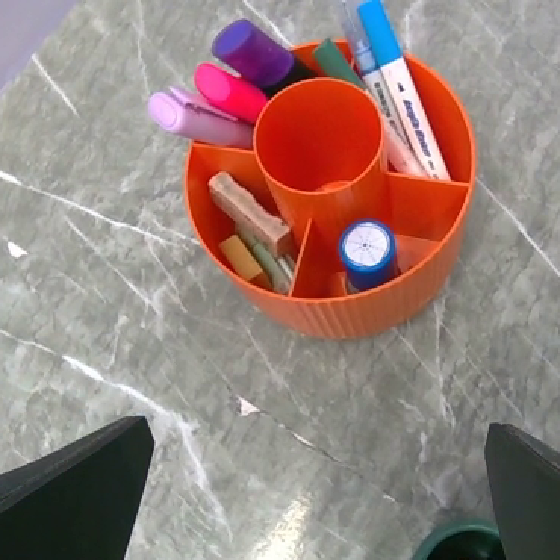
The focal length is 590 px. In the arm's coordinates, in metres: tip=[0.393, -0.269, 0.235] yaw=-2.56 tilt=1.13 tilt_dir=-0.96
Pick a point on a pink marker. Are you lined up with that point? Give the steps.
Pink marker: at (226, 91)
Where the gripper would land if lowered vertically: (356, 480)
Gap right in the image: about -0.058 m
Gap up in the image: about 0.176 m
Image right, in the arm's axes = (cos(yaw), sin(yaw)) = (cos(-2.56), sin(-2.56)) = (-0.836, -0.549)
Image up, in the arm's axes = (-sin(yaw), cos(yaw)) = (0.549, -0.836)
Move = gap right * image right + gap up * image up = -0.058 * (-0.836, -0.549) + 0.176 * (0.549, -0.836) = (0.145, -0.115) m
Target = tip + move = (0.393, -0.269) + (0.145, -0.115) = (0.538, -0.384) m
Length of the move = sqrt(0.145^2 + (-0.115)^2) = 0.185 m
Lined up (within 0.02 m)? 0.185 >= 0.02, so no
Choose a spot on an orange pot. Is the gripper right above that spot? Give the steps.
Orange pot: at (317, 171)
Where the gripper would land if lowered vertically: (356, 480)
Gap right in the image: about -0.019 m
Gap up in the image: about 0.160 m
Image right, in the arm's axes = (cos(yaw), sin(yaw)) = (cos(-2.56), sin(-2.56)) = (-0.836, -0.549)
Image up, in the arm's axes = (-sin(yaw), cos(yaw)) = (0.549, -0.836)
Move = gap right * image right + gap up * image up = -0.019 * (-0.836, -0.549) + 0.160 * (0.549, -0.836) = (0.104, -0.123) m
Target = tip + move = (0.393, -0.269) + (0.104, -0.123) = (0.497, -0.392) m
Length of the move = sqrt(0.104^2 + (-0.123)^2) = 0.161 m
Lined up (within 0.02 m)? 0.161 >= 0.02, so no
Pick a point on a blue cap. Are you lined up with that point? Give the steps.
Blue cap: at (388, 56)
Where the gripper would land if lowered vertically: (356, 480)
Gap right in the image: about 0.020 m
Gap up in the image: about 0.207 m
Image right, in the arm's axes = (cos(yaw), sin(yaw)) = (cos(-2.56), sin(-2.56)) = (-0.836, -0.549)
Image up, in the arm's axes = (-sin(yaw), cos(yaw)) = (0.549, -0.836)
Move = gap right * image right + gap up * image up = 0.020 * (-0.836, -0.549) + 0.207 * (0.549, -0.836) = (0.097, -0.184) m
Target = tip + move = (0.393, -0.269) + (0.097, -0.184) = (0.490, -0.453) m
Length of the move = sqrt(0.097^2 + (-0.184)^2) = 0.208 m
Lined up (within 0.02 m)? 0.208 >= 0.02, so no
